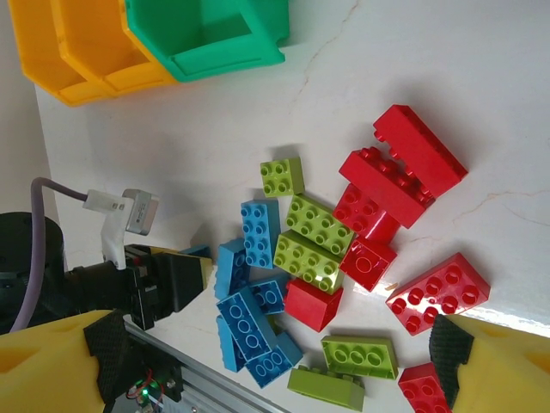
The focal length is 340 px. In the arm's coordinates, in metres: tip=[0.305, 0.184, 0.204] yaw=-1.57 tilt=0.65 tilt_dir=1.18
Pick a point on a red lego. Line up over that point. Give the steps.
Red lego: pixel (449, 288)
Where the gripper would land: (417, 211)
Offset right in the picture ≈ 0.024 m
Offset up in the picture ≈ -0.053 m
Picture right, in the arm's axes = (cos(yaw), sin(yaw)) = (cos(-1.57), sin(-1.57)) = (0.001, -1.000)
Picture up, in the arm's axes = (-sin(yaw), cos(yaw)) = (1.000, 0.001)
Move = offset right · picture right + offset up · picture up = 0.024 · (0.001, -1.000) + (-0.053) · (1.000, 0.001) = (-0.053, -0.024) m
Goal = tip + move = (0.305, 0.184) + (-0.053, -0.024) = (0.252, 0.160) m
Length of the move = √((-0.053)² + (-0.024)²) = 0.058 m
Lined up before moving (within 0.02 m)? 0.058 ≥ 0.02, so no
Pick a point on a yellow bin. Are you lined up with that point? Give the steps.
Yellow bin: pixel (96, 45)
Where the gripper would land: (417, 211)
Offset right in the picture ≈ -0.342 m
Offset up in the picture ≈ 0.140 m
Picture right, in the arm's axes = (cos(yaw), sin(yaw)) = (cos(-1.57), sin(-1.57)) = (0.001, -1.000)
Picture up, in the arm's axes = (-sin(yaw), cos(yaw)) = (1.000, 0.001)
Move = offset right · picture right + offset up · picture up = -0.342 · (0.001, -1.000) + 0.140 · (1.000, 0.001) = (0.140, 0.342) m
Goal = tip + move = (0.305, 0.184) + (0.140, 0.342) = (0.445, 0.526) m
Length of the move = √(0.140² + 0.342²) = 0.370 m
Lined up (within 0.02 m)? 0.370 ≥ 0.02, so no
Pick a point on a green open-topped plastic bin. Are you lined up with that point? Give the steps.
Green open-topped plastic bin: pixel (199, 49)
Where the gripper would land: (417, 211)
Offset right in the picture ≈ -0.180 m
Offset up in the picture ≈ 0.117 m
Picture right, in the arm's axes = (cos(yaw), sin(yaw)) = (cos(-1.57), sin(-1.57)) = (0.001, -1.000)
Picture up, in the arm's axes = (-sin(yaw), cos(yaw)) = (1.000, 0.001)
Move = offset right · picture right + offset up · picture up = -0.180 · (0.001, -1.000) + 0.117 · (1.000, 0.001) = (0.117, 0.180) m
Goal = tip + move = (0.305, 0.184) + (0.117, 0.180) = (0.422, 0.364) m
Length of the move = √(0.117² + 0.180²) = 0.215 m
Lined up (within 0.02 m)? 0.215 ≥ 0.02, so no
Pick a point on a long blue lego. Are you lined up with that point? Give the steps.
Long blue lego: pixel (260, 214)
Where the gripper would land: (417, 211)
Offset right in the picture ≈ -0.137 m
Offset up in the picture ≈ -0.025 m
Picture right, in the arm's axes = (cos(yaw), sin(yaw)) = (cos(-1.57), sin(-1.57)) = (0.001, -1.000)
Picture up, in the arm's axes = (-sin(yaw), cos(yaw)) = (1.000, 0.001)
Move = offset right · picture right + offset up · picture up = -0.137 · (0.001, -1.000) + (-0.025) · (1.000, 0.001) = (-0.025, 0.137) m
Goal = tip + move = (0.305, 0.184) + (-0.025, 0.137) = (0.280, 0.321) m
Length of the move = √((-0.025)² + 0.137²) = 0.139 m
Lined up (within 0.02 m)? 0.139 ≥ 0.02, so no
